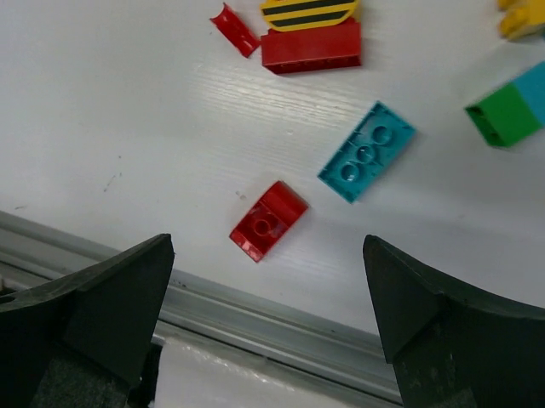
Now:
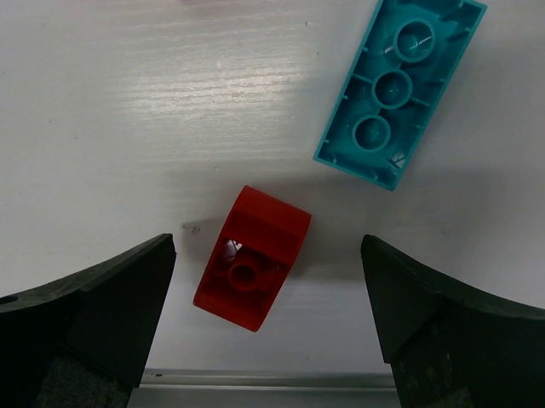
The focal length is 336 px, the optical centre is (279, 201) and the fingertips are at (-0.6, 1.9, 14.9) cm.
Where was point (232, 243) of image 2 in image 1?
[262, 208]
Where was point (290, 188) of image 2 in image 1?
[302, 188]
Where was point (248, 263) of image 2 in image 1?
[266, 221]
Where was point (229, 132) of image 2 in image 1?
[278, 149]
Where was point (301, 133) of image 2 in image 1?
[316, 161]
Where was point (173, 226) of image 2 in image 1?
[230, 191]
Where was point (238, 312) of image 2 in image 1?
[252, 248]
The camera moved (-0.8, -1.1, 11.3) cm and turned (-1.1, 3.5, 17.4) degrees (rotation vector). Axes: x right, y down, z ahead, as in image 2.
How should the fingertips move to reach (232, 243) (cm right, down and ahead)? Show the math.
Same point in image 1: (262, 208)
Lens distortion: small
With the camera's turn undone = (262, 208) rotated by (1.1, -3.5, -17.4) degrees = (244, 210)
Parallax in y = 210 - 243 = -33 px
Pixels from centre = 210 - 201 = 9 px
Depth = (focal length × move down - pixels from centre × move ahead) / parallax = (336 × (-1.1) - 9 × 11.3) / (-33) = (-369.6 - 101.7) / (-33) = -471.3 / (-33) = 14.3 cm
Right of the camera = (x - centre x) × depth / focal length = (232 - 279) × 14.3 / 336 = -2.0 cm
Down from the camera = (y - centre y) × depth / focal length = (243 - 201) × 14.3 / 336 = 1.8 cm
From the fingertips = (right, down, depth) - fingertips = (-2.0, 1.8, 14.3) - (-0.6, 1.9, 14.9) = (-1.4, -0.1, -0.6) cm
Between the fingers? yes
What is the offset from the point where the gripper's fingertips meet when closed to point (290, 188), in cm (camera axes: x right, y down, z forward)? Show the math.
Same point in image 1: (302, 188)
Lens distortion: small, but the shift is too small to rely on once the turn is undone
Estimated depth ≈ 14.7 cm
Right of the camera = (x - centre x) × depth / focal length = (290 - 279) × 14.7 / 336 = 0.5 cm
Down from the camera = (y - centre y) × depth / focal length = (188 - 201) × 14.7 / 336 = -0.6 cm
From the fingertips = (right, down, depth) - fingertips = (0.5, -0.6, 14.7) - (-0.6, 1.9, 14.9) = (1.1, -2.5, -0.2) cm
Between the fingers? no
